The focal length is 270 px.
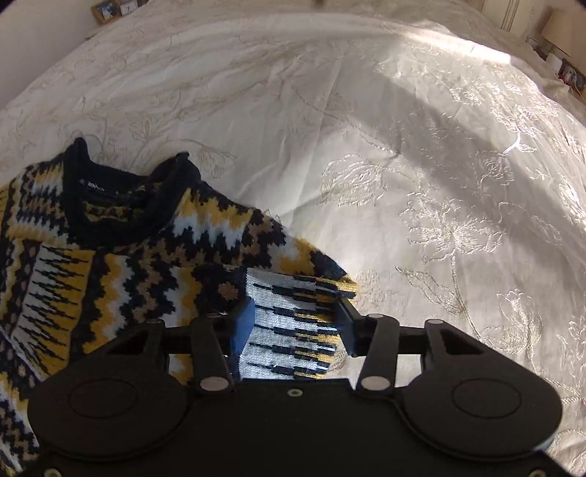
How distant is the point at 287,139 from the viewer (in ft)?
0.65

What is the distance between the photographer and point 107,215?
16.6 centimetres

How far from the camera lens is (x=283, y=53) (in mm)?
288

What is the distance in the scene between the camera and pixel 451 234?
0.16 metres

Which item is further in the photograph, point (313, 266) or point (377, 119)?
point (377, 119)

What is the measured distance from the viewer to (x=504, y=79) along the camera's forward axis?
1.020ft

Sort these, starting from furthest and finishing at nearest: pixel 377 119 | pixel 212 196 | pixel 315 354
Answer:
pixel 377 119
pixel 212 196
pixel 315 354

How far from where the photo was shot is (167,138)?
0.670 ft

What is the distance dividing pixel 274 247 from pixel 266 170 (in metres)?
0.07

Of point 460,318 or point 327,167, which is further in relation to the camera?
point 327,167

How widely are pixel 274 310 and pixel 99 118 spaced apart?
0.31 metres

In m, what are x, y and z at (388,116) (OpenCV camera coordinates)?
(0.081, -0.113, 0.216)

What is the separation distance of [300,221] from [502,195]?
17.2cm

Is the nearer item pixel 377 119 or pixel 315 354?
pixel 315 354

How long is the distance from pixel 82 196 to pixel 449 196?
290mm

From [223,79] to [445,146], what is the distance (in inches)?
9.35

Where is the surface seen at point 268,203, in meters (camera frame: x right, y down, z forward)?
(-0.018, -0.025, 0.170)

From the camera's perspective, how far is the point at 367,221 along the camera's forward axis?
164mm

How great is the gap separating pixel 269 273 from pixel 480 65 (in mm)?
507

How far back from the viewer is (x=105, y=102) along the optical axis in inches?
9.88

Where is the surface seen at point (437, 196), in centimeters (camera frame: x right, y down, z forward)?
(10.0, -3.3, 17.5)

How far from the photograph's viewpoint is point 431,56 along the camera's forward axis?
307mm

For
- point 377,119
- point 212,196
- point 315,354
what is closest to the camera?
point 315,354
